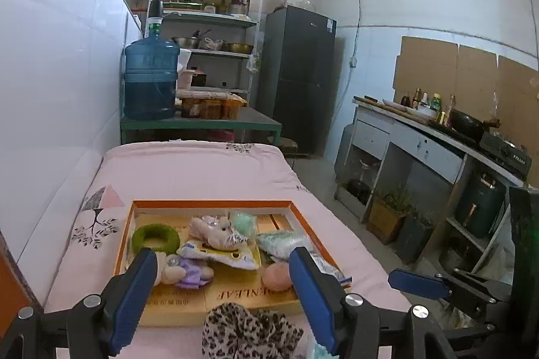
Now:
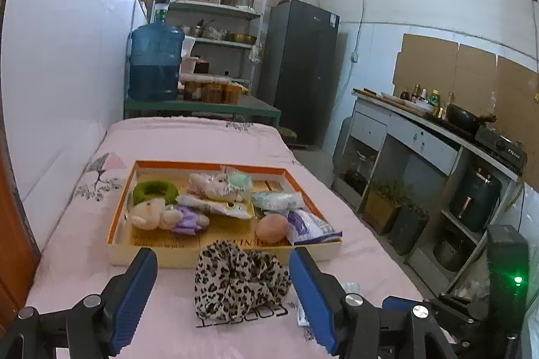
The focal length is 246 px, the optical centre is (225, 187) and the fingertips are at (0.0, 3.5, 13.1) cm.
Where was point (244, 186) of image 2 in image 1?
[249, 231]
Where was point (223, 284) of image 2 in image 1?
[231, 350]
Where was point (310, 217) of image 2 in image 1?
[319, 262]
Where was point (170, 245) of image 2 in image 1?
[174, 301]
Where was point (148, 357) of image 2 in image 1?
out of view
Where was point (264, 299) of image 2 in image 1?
out of view
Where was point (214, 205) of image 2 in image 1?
[218, 256]
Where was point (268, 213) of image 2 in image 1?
[276, 261]
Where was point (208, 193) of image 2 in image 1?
[211, 243]
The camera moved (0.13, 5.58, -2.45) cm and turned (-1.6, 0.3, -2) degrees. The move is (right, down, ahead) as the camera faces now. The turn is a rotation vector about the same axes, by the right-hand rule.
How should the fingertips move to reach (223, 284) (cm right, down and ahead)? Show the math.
Same point in image 1: (231, 350)
Lens distortion: too large to triangulate
Depth ≈ 23.0 cm
Right of the camera ≈ -0.2 cm
Down from the camera ≈ 9.7 cm
Offset = (right, down, depth) - fingertips = (-0.2, 9.7, 23.0) - (0.0, 3.5, 13.1) = (-0.2, 6.2, 9.9) cm
Between the fingers? no
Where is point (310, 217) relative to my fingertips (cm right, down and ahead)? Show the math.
Same point in image 1: (319, 262)
Lens distortion: too large to triangulate
Depth ≈ 33.5 cm
Right of the camera ≈ 12.2 cm
Down from the camera ≈ 4.3 cm
Offset = (right, down, depth) - fingertips = (12.2, 4.3, 33.5) - (0.0, 3.5, 13.1) = (12.2, 0.8, 20.4) cm
Between the fingers? no
